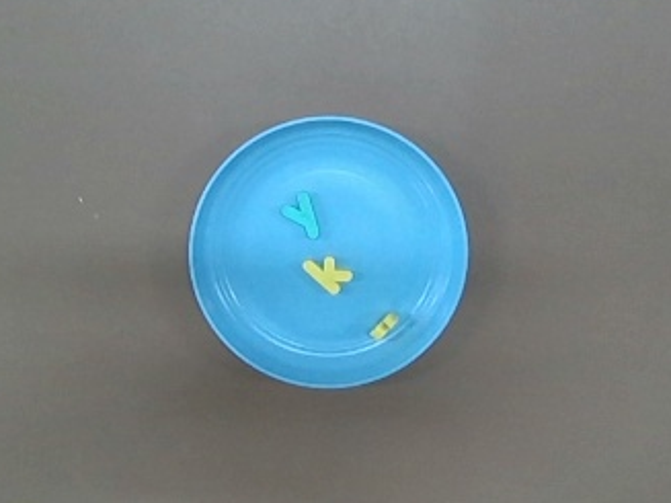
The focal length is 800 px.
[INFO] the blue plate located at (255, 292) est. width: 7.8 inches
